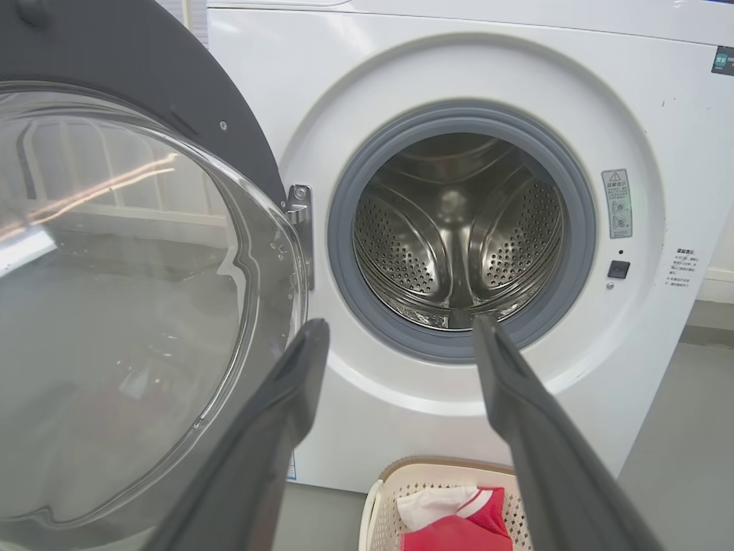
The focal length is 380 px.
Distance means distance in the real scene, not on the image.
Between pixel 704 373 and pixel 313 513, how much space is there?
1.160 m

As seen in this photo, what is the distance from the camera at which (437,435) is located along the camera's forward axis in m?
0.558

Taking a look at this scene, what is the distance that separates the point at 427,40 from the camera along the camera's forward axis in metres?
0.367

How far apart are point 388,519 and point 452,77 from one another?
58.5 cm

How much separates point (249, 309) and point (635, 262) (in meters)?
0.452

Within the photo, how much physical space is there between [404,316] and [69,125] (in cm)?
43.2

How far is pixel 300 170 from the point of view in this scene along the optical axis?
46.5 cm

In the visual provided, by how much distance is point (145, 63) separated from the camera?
0.254 meters

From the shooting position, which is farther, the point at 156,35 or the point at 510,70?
the point at 510,70

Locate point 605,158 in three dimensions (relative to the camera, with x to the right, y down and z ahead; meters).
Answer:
(0.269, -0.132, 0.390)

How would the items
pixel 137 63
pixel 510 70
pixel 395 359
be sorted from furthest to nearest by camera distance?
pixel 395 359 → pixel 510 70 → pixel 137 63

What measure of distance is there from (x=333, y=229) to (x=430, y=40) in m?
0.241

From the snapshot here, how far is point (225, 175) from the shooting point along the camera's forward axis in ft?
0.967

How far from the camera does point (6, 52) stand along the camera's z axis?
0.188 m

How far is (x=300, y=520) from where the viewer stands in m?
0.624

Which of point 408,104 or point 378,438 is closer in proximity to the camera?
point 408,104

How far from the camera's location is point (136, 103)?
0.255 meters

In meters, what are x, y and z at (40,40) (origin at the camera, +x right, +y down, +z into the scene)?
(-0.175, -0.126, 0.200)

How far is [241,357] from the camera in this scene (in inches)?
15.39

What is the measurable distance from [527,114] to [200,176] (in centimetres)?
33.4

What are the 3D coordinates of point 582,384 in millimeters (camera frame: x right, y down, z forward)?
(292, 149, 482)

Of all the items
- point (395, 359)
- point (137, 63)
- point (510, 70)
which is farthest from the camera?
point (395, 359)

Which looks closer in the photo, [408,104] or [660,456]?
[408,104]
